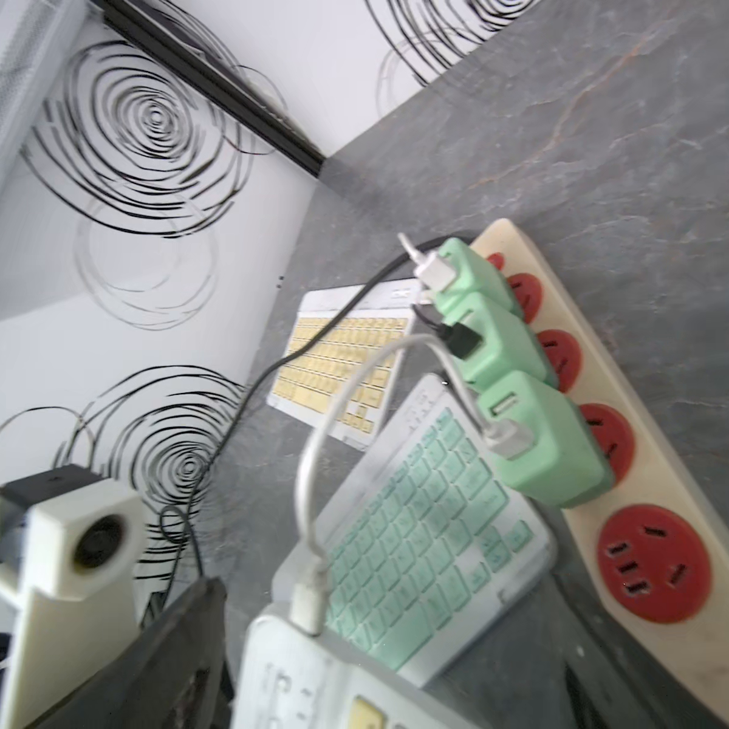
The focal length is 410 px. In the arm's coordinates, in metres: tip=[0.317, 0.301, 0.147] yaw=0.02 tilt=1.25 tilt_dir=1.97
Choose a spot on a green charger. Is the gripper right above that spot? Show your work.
Green charger: pixel (562, 474)
Spot straight below the gripper: (626, 633)
Error right in the picture ≈ 0.018 m (measured in the arm's xy plane; from this camera angle, the point appears left of the landing spot)
Error up in the picture ≈ 0.041 m
Picture right, in the arm's axes = (cos(yaw), sin(yaw)) = (cos(0.02), sin(0.02)) = (1.000, 0.020)
Picture up, in the arm's axes = (-sin(yaw), cos(yaw)) = (-0.020, 1.000)
Move = error right · picture right + error up · picture up = 0.018 · (1.000, 0.020) + 0.041 · (-0.020, 1.000) = (0.017, 0.041) m
Target = tip + move = (0.317, 0.301) + (0.017, 0.041) = (0.334, 0.342) m
Distance to move = √(0.017² + 0.041²) = 0.044 m
Lined up (within 0.02 m)? 0.044 ≥ 0.02, so no
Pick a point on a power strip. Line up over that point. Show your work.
Power strip: pixel (680, 588)
Spot straight below the gripper: (626, 633)
Error right in the picture ≈ 0.033 m
Error up in the picture ≈ 0.008 m
Picture right, in the arm's axes = (cos(yaw), sin(yaw)) = (cos(0.02), sin(0.02)) = (1.000, 0.020)
Picture up, in the arm's axes = (-sin(yaw), cos(yaw)) = (-0.020, 1.000)
Move = error right · picture right + error up · picture up = 0.033 · (1.000, 0.020) + 0.008 · (-0.020, 1.000) = (0.033, 0.009) m
Target = tip + move = (0.317, 0.301) + (0.033, 0.009) = (0.350, 0.310) m
Distance to move = √(0.033² + 0.009²) = 0.034 m
Already lined up (within 0.02 m)? 0.034 ≥ 0.02, so no
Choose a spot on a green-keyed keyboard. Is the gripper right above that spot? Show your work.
Green-keyed keyboard: pixel (441, 545)
Spot straight below the gripper: (626, 633)
Error right in the picture ≈ -0.093 m
Error up in the picture ≈ 0.047 m
Picture right, in the arm's axes = (cos(yaw), sin(yaw)) = (cos(0.02), sin(0.02)) = (1.000, 0.020)
Picture up, in the arm's axes = (-sin(yaw), cos(yaw)) = (-0.020, 1.000)
Move = error right · picture right + error up · picture up = -0.093 · (1.000, 0.020) + 0.047 · (-0.020, 1.000) = (-0.094, 0.045) m
Target = tip + move = (0.317, 0.301) + (-0.094, 0.045) = (0.223, 0.346) m
Distance to move = √((-0.094)² + 0.045²) = 0.104 m
Lined up (within 0.02 m)? 0.104 ≥ 0.02, so no
